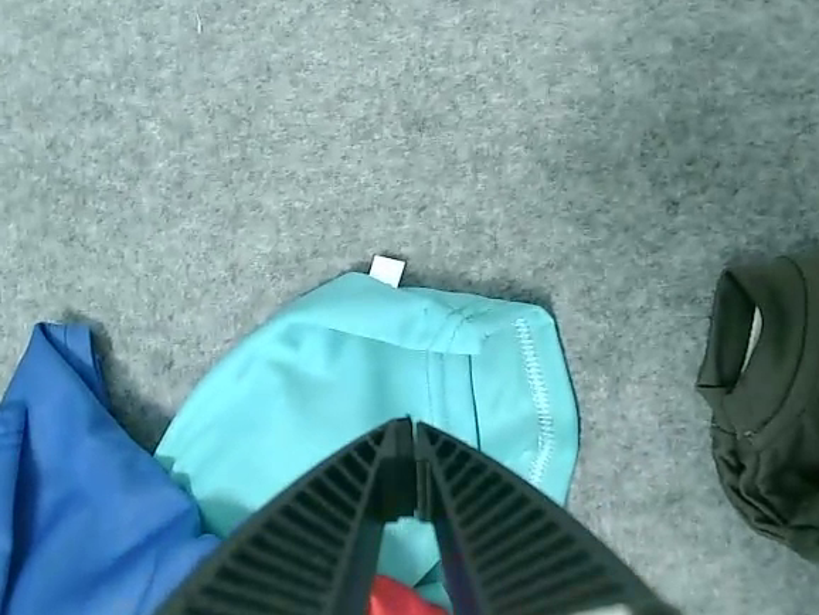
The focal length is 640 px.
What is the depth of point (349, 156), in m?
0.25
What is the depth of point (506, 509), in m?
0.10
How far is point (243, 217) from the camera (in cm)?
26.3
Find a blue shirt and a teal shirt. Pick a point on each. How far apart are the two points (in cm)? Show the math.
Blue shirt: at (72, 496), depth ≈ 25.2 cm
Teal shirt: at (411, 376), depth ≈ 24.4 cm
Difference across the image ≈ 14.0 cm
Depth difference = 25.2 - 24.4 = 0.8 cm
Straight-line distance = √(difference across the image² + depth difference²) = √(14.0² + 0.8²) = 14.0 cm
